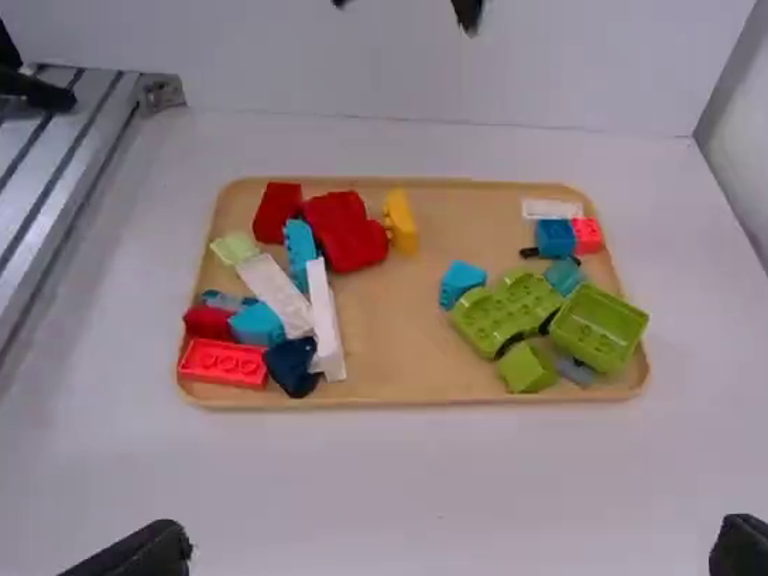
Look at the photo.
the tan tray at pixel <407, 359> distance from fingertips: 362 millimetres
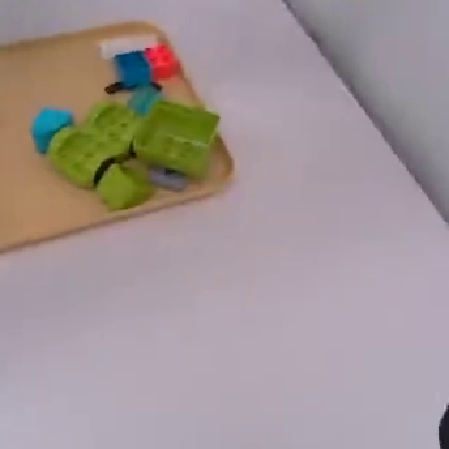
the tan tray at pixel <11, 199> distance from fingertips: 405 millimetres
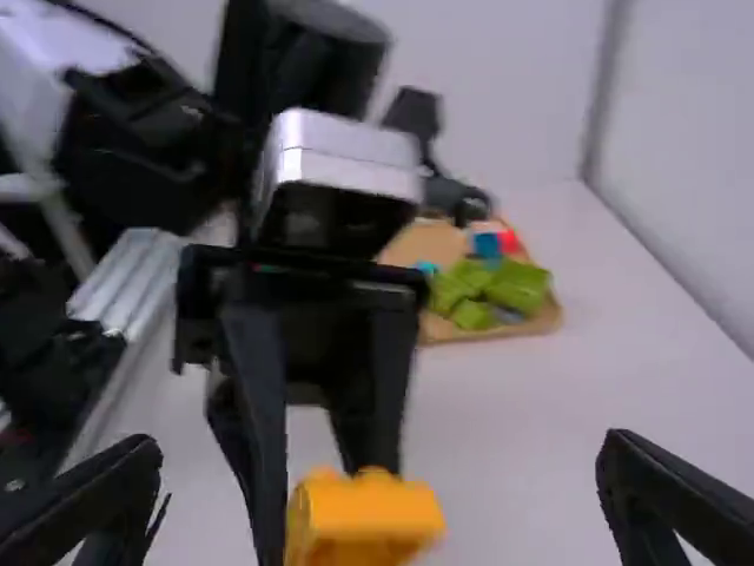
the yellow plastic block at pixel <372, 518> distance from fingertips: 19 millimetres
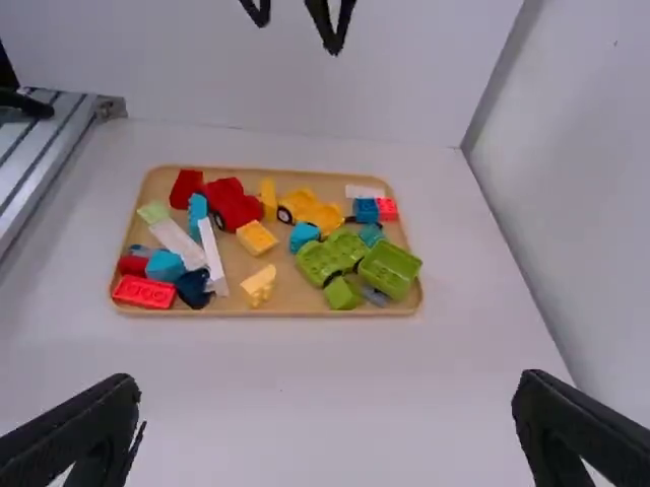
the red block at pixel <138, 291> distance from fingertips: 412 millimetres
